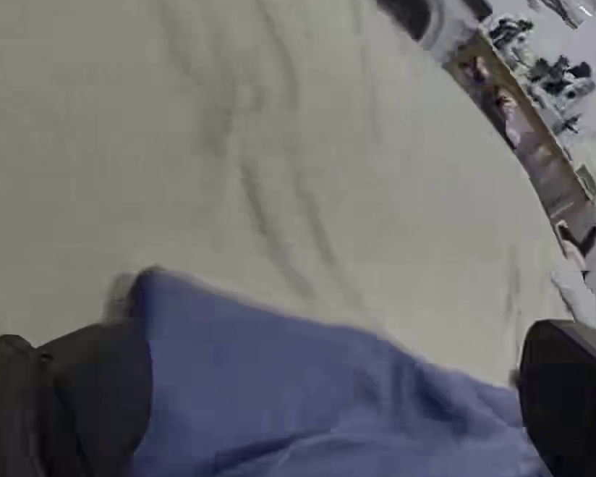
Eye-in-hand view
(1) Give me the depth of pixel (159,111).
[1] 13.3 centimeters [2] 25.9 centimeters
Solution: 2
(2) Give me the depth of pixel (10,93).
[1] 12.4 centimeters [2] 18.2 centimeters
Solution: 2
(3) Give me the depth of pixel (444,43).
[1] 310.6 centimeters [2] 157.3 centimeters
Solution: 2
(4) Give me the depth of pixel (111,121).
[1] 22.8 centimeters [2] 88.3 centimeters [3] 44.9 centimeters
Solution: 1
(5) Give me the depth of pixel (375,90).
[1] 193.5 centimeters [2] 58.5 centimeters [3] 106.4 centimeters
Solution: 2
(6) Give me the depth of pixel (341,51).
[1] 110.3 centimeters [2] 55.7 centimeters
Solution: 2
